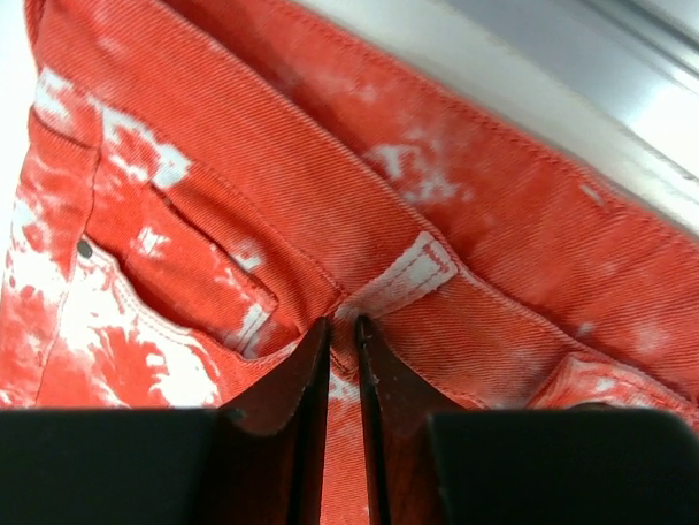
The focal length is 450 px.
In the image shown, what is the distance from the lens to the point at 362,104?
0.403 ft

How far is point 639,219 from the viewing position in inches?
4.30

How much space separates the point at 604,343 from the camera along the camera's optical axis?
0.389 feet

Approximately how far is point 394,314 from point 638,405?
2.78 inches

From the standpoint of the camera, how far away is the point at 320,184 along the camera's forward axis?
129 millimetres

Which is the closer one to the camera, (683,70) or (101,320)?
(683,70)

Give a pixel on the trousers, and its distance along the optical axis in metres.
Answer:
[190, 162], 0.144 metres

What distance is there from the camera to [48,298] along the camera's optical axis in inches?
7.61

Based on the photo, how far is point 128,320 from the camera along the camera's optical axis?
0.180 metres

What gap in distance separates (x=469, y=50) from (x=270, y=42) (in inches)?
2.18

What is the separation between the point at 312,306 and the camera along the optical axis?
0.141m

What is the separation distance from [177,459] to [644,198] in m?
0.120

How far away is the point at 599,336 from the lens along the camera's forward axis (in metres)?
0.119

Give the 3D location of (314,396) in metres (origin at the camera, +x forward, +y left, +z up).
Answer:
(0.092, 0.007, -0.027)

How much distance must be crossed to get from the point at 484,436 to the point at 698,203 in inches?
4.33

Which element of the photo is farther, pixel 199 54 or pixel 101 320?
pixel 101 320

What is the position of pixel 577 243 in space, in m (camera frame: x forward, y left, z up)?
(0.115, -0.058, 0.005)

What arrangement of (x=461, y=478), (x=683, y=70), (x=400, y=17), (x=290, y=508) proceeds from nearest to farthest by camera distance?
(x=461, y=478) → (x=290, y=508) → (x=683, y=70) → (x=400, y=17)
